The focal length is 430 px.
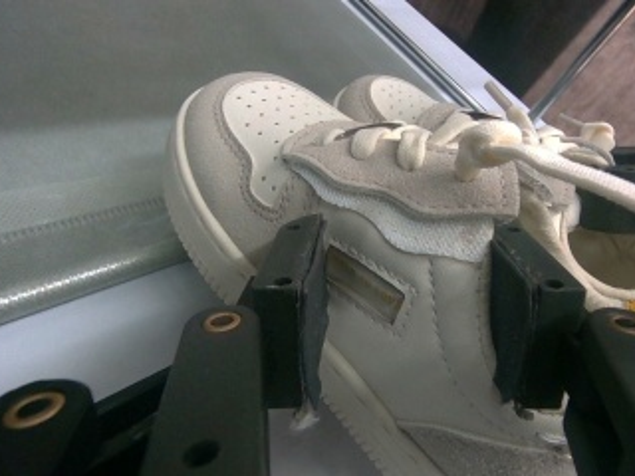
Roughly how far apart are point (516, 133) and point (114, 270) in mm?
130

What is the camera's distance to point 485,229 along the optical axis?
92 millimetres

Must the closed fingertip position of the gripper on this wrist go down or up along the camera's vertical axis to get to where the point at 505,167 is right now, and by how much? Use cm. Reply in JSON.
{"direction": "up", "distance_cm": 2.5}

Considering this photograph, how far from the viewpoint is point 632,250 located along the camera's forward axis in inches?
5.27

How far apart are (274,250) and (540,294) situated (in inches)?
1.99

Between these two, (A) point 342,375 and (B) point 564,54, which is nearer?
(A) point 342,375

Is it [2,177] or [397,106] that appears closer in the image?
[2,177]

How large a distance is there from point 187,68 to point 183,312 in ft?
0.478

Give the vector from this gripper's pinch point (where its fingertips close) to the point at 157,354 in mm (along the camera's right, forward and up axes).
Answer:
(-71, 30, -29)

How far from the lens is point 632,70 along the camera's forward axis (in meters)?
0.943

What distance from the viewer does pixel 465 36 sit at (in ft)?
3.889

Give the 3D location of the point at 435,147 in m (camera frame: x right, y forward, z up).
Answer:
(0.030, 0.108, 0.023)

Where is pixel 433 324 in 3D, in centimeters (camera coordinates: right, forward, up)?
(2.5, 9.1, -1.9)

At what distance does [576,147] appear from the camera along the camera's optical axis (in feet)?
0.479

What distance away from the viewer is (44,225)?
0.498 feet

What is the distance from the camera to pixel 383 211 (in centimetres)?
9.9

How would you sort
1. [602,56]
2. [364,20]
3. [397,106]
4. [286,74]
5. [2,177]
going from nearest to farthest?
[2,177] < [397,106] < [286,74] < [364,20] < [602,56]

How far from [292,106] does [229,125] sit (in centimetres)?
2.4

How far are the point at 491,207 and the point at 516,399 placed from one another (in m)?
0.041

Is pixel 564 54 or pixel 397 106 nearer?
pixel 397 106

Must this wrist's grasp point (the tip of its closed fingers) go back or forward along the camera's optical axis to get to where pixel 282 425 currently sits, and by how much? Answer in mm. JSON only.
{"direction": "forward", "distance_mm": 28}

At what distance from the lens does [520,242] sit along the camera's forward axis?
3.40 inches

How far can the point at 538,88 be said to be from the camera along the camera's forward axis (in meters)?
1.117

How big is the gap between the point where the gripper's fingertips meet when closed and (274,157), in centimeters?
4.6

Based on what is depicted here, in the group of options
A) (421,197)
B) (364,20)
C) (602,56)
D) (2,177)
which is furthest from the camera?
(602,56)

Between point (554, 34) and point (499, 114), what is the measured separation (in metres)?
0.895

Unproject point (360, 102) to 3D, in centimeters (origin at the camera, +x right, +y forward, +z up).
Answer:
(1.8, 18.1, 5.7)
